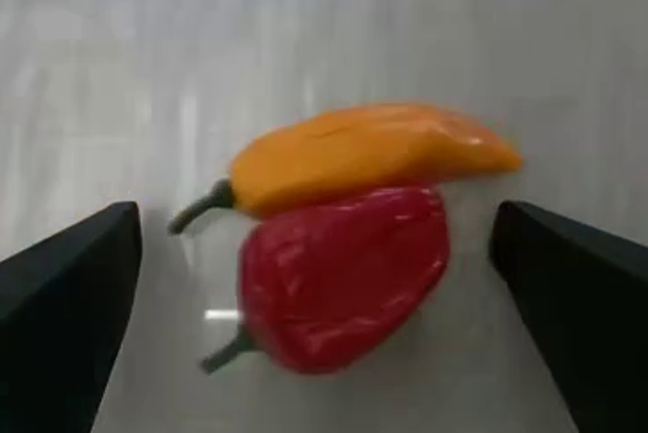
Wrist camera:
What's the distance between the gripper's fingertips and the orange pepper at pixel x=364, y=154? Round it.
Distance is 2 cm.

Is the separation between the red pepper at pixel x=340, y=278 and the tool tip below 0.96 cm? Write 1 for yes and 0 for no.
0

